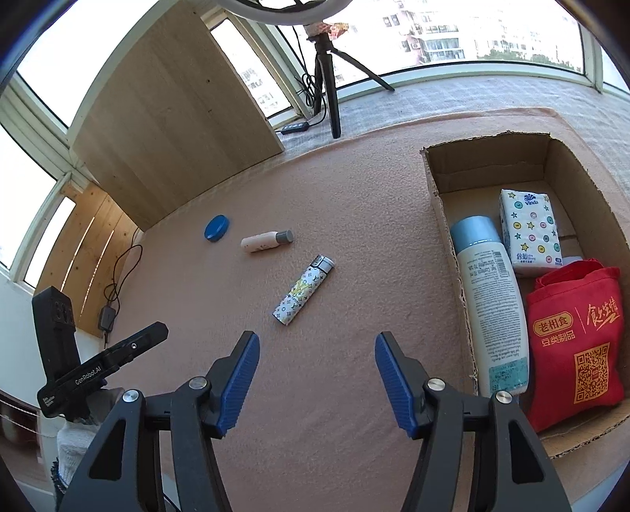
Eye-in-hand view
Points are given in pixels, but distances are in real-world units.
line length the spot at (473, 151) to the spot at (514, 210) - 7.3 cm
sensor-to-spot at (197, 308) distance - 33.2 cm
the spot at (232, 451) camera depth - 20.4 cm
